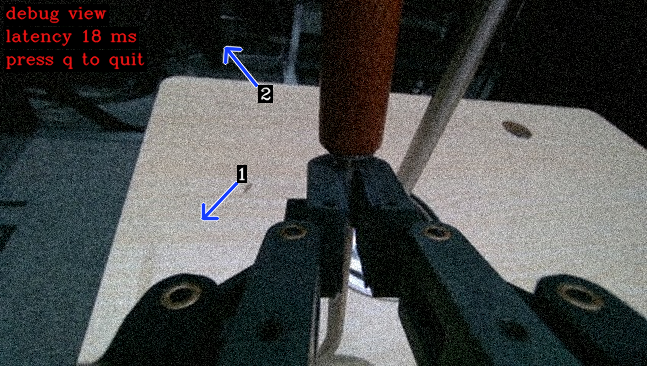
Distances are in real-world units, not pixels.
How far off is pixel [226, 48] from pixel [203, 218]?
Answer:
194.1 cm
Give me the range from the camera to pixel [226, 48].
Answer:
198.7 cm
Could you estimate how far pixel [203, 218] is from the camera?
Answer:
30.7 cm
